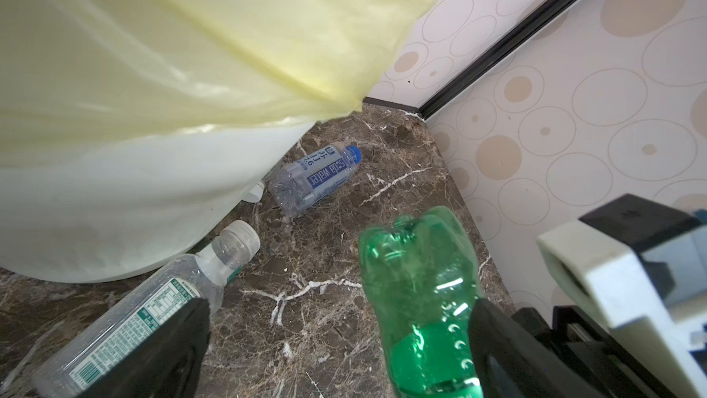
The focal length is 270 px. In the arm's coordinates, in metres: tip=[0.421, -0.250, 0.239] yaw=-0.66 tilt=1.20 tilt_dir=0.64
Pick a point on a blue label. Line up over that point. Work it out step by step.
Blue label: at (315, 175)
Going straight down, the gripper lands at: (194, 357)
Error right in the picture ≈ 0.080 m
Error up in the picture ≈ 0.181 m
Picture right, in the arm's axes = (cos(yaw), sin(yaw)) = (cos(-0.66), sin(-0.66)) = (0.790, -0.613)
Picture up, in the arm's axes = (-sin(yaw), cos(yaw)) = (0.613, 0.790)
Move = error right · picture right + error up · picture up = 0.080 · (0.790, -0.613) + 0.181 · (0.613, 0.790) = (0.174, 0.094) m
Goal = tip + move = (0.421, -0.250) + (0.174, 0.094) = (0.595, -0.156) m
Distance to move = √(0.174² + 0.094²) = 0.198 m
Lined up to begin with (within 0.02 m)? 0.198 ≥ 0.02, so no
